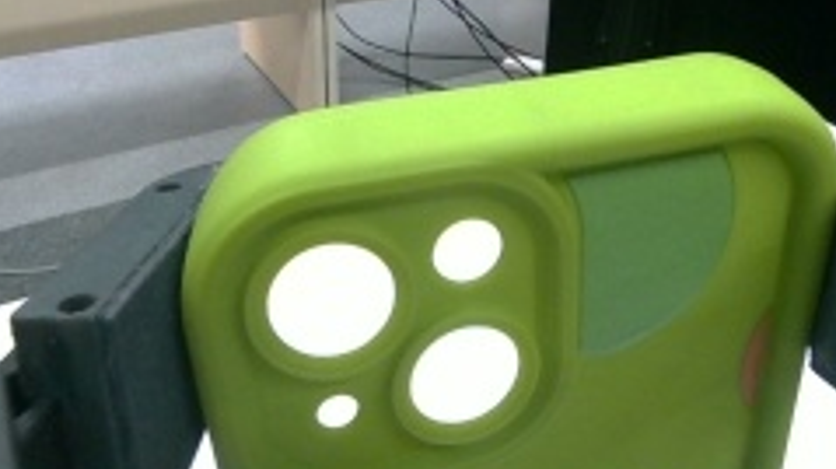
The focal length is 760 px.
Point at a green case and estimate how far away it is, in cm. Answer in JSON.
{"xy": [505, 267], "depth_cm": 8.1}
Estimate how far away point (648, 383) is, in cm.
9.0
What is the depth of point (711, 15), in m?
1.428
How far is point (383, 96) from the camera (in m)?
2.027
